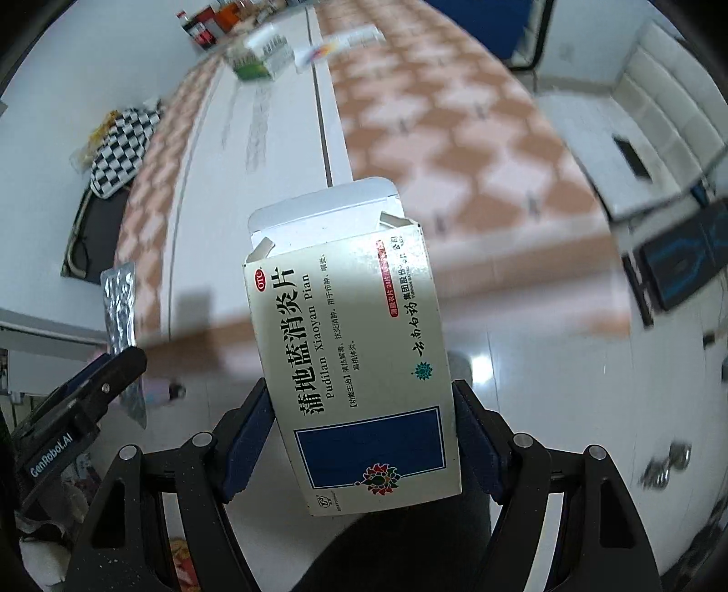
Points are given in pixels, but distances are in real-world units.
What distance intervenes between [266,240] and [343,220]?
0.031 metres

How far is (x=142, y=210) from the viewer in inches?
14.66

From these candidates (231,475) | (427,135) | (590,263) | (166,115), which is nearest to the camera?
(231,475)

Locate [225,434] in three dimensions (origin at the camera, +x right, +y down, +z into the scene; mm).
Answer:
(-43, 39, 73)

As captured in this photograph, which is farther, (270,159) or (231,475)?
(270,159)

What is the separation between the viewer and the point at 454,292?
20.5 centimetres

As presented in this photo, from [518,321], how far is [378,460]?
6.30 inches

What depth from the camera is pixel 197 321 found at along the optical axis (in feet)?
0.898

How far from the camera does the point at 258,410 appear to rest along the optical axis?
8.9cm

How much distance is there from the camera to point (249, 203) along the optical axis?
28.4 centimetres

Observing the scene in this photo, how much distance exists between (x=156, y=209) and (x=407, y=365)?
486mm

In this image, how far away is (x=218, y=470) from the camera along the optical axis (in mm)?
61

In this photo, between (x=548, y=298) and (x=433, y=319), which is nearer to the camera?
(x=433, y=319)

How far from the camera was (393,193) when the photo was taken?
3.98 inches

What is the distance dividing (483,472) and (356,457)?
1.92 inches

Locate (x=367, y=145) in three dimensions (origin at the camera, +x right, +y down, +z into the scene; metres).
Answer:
(0.003, -0.170, 0.253)

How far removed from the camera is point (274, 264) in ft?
0.319

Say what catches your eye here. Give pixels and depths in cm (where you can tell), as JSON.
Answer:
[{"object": "blister pack", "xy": [118, 305]}, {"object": "open white medicine box", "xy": [355, 355], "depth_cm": 9.6}]
